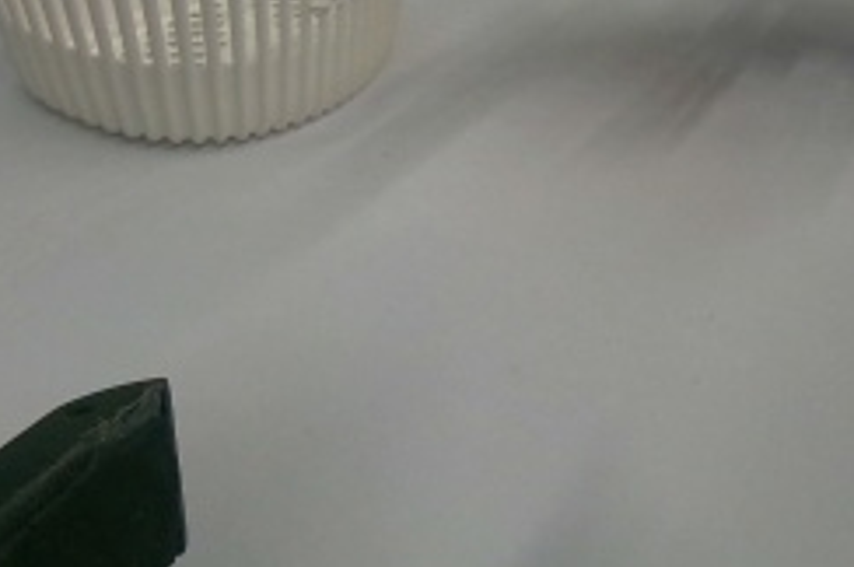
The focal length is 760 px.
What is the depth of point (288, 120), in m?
0.27
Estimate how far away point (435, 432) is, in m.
0.20
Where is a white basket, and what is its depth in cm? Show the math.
Pixel: (152, 71)
Edges: (5, 40), (390, 40)
Span in pixels = 390 − 5 = 385 px
Physical span ≈ 12.7 cm
Distance from the camera = focal length × physical span ÷ span in pixels = 760 × 12.7 ÷ 385 = 25.1 cm
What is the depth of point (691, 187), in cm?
29.1
